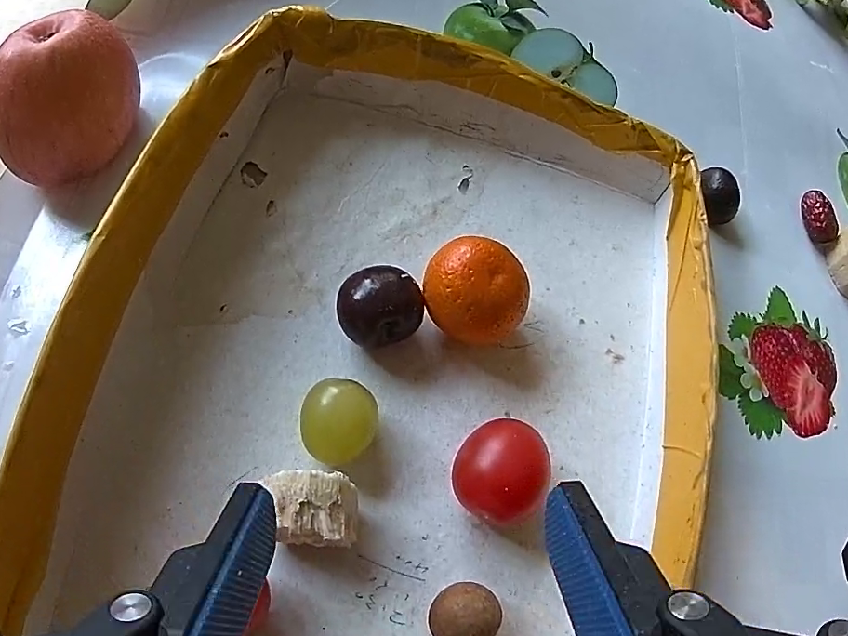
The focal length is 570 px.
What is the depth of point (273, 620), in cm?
15.8
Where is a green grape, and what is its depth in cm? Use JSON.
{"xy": [336, 422], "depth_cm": 16.6}
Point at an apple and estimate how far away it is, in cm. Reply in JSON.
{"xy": [62, 94], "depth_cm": 16.8}
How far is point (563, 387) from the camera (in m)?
0.200
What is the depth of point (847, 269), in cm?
23.8
